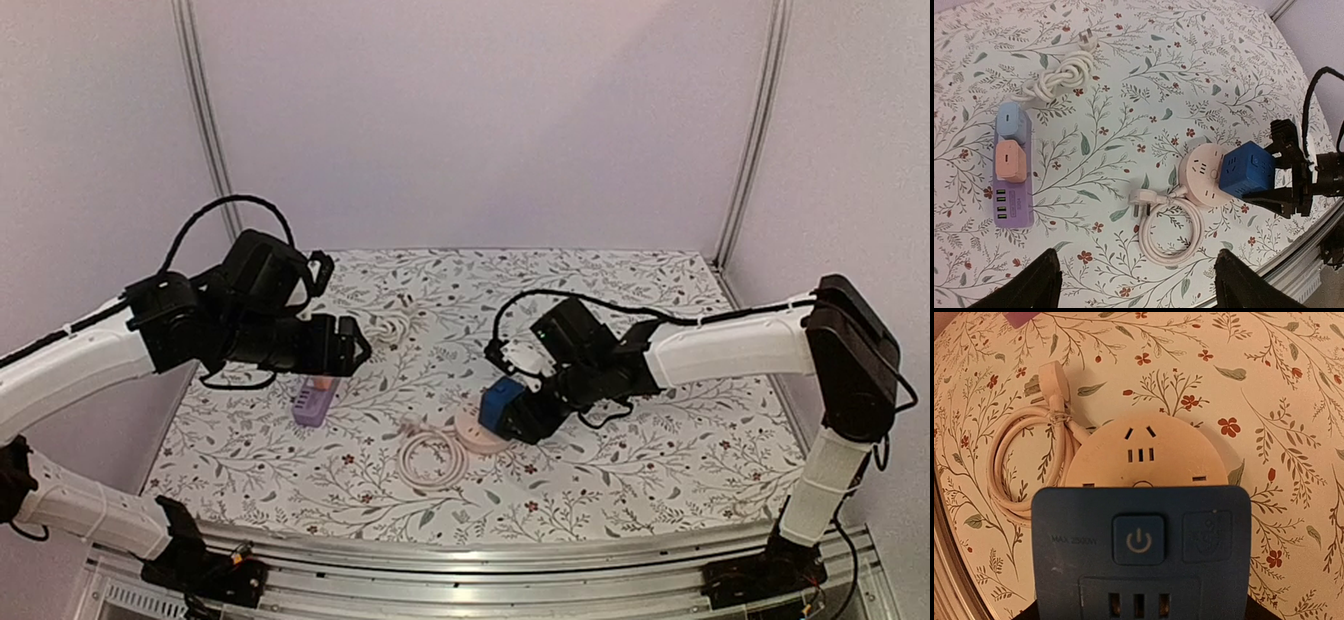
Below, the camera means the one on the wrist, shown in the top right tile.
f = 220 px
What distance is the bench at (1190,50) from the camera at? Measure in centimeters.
It's about 42.4 centimeters away.
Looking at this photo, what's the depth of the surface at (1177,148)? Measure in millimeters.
I'd say 349 millimeters.
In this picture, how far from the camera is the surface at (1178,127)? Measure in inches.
14.2 inches, roughly.
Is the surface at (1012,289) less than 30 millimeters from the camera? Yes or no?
No.
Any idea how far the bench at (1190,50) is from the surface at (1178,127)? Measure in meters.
0.189 meters
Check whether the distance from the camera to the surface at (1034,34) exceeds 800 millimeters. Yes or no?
No.
